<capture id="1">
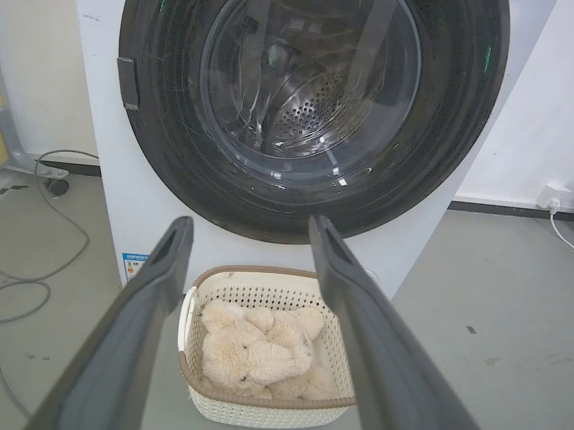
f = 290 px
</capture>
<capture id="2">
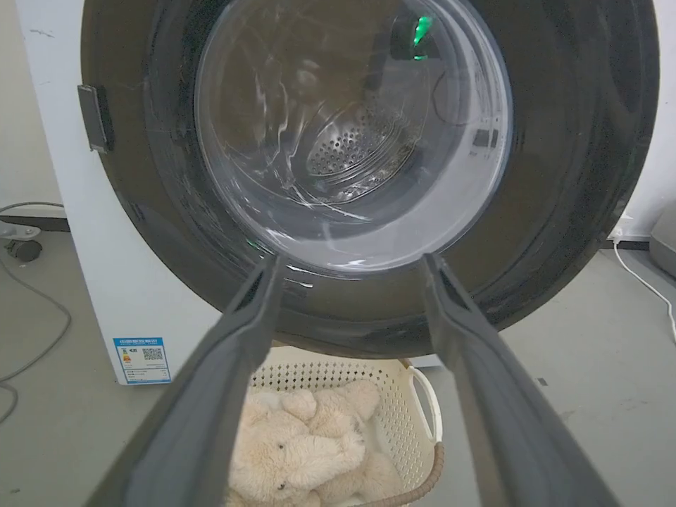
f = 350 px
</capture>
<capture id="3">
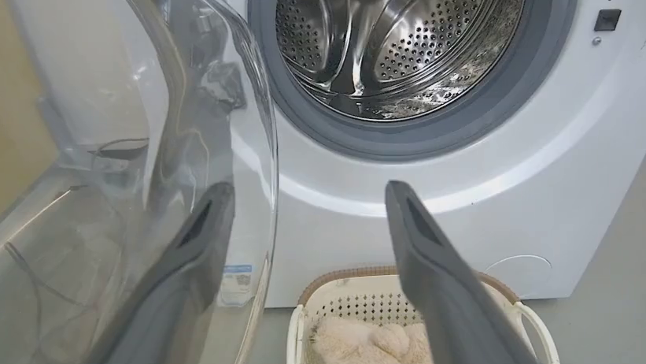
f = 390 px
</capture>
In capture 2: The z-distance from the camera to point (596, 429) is sixty-five centimetres.
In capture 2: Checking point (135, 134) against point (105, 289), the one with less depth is point (135, 134).
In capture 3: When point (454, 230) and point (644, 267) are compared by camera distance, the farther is point (644, 267).
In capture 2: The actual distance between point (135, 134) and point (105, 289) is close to twenty-four centimetres.
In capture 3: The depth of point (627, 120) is forty-five centimetres.
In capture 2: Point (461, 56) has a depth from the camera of thirty-nine centimetres.
